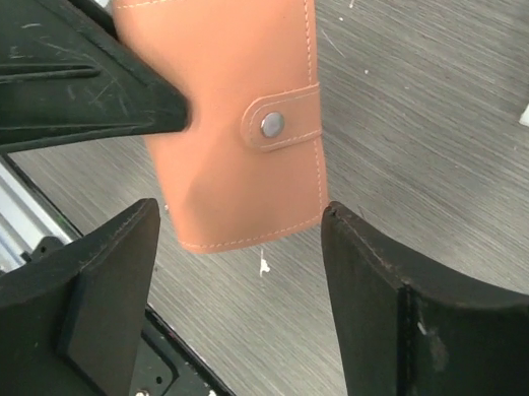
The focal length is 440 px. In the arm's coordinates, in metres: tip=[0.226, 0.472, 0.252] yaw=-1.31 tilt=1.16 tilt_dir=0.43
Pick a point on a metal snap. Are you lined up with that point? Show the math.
Metal snap: at (272, 123)
Going straight down, the gripper lands at: (269, 221)
Gap right in the picture ≈ 0.010 m
Gap up in the picture ≈ 0.034 m
Picture right, in the arm's axes = (cos(yaw), sin(yaw)) = (cos(-1.31), sin(-1.31)) = (0.258, -0.966)
Picture up, in the arm's axes = (-sin(yaw), cos(yaw)) = (0.966, 0.258)
Move = gap right × picture right + gap up × picture up = 0.010 × (0.258, -0.966) + 0.034 × (0.966, 0.258) = (0.035, -0.001) m
Target = tip + move = (0.226, 0.472) + (0.035, -0.001) = (0.261, 0.471) m
Length of the move = √(0.035² + (-0.001)²) = 0.035 m
Lined up (within 0.02 m)? 0.035 ≥ 0.02, so no
